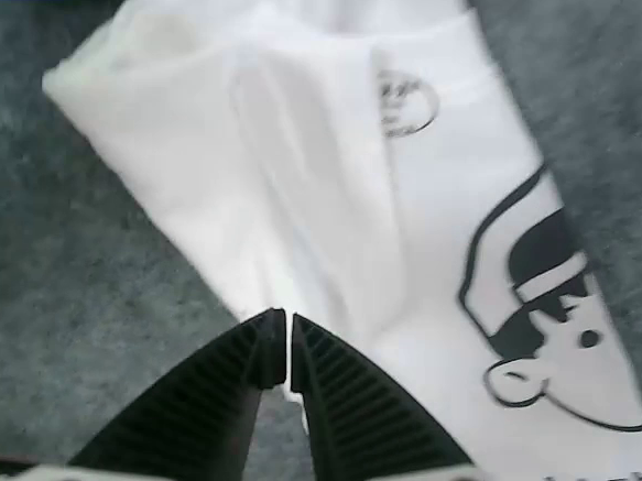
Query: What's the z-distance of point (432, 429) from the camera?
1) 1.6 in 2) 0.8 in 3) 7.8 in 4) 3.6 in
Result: 4
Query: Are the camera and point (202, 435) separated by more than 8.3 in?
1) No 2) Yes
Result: 1
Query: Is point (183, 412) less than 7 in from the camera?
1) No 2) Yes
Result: 2
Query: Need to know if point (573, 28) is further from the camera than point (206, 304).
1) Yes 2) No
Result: 2
